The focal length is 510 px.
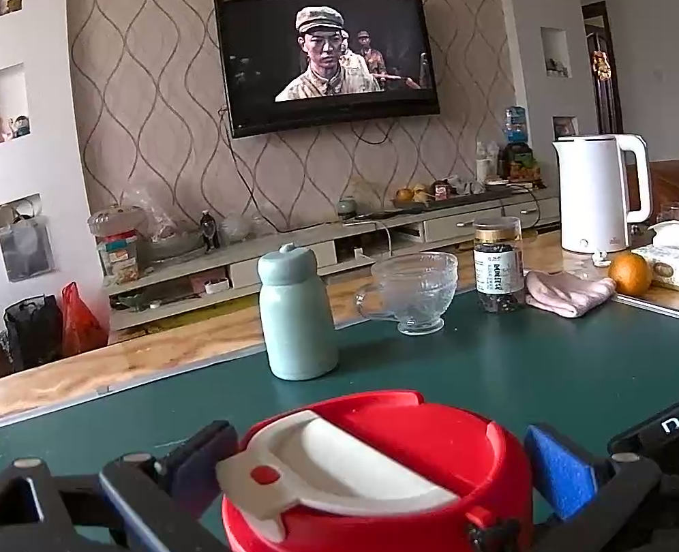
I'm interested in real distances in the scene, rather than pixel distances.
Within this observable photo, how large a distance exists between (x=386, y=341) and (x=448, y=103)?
109.19 inches

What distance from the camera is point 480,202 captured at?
2840 mm

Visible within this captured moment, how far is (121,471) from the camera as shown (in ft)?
0.306

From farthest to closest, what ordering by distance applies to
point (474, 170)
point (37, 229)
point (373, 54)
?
point (474, 170) → point (373, 54) → point (37, 229)

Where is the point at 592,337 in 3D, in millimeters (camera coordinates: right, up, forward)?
(305, -72, 557)

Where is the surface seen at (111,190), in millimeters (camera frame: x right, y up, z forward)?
(-1138, 437, 2330)

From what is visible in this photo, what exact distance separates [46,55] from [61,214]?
80.3cm

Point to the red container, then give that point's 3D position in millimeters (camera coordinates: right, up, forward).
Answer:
(377, 484), at (8, -49, 113)

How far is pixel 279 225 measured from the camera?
108.97 inches

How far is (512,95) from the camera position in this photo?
3298mm

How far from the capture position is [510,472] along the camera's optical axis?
0.112m

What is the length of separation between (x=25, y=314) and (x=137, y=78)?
125.4 cm

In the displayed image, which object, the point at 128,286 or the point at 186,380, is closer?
the point at 186,380

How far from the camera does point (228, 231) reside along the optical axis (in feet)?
8.490

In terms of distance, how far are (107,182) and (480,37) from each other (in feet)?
8.216

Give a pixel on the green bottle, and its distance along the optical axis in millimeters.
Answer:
(298, 317), 567 millimeters

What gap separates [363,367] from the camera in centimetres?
59.7

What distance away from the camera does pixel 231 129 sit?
8.022ft

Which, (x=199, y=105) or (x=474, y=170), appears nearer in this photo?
(x=199, y=105)
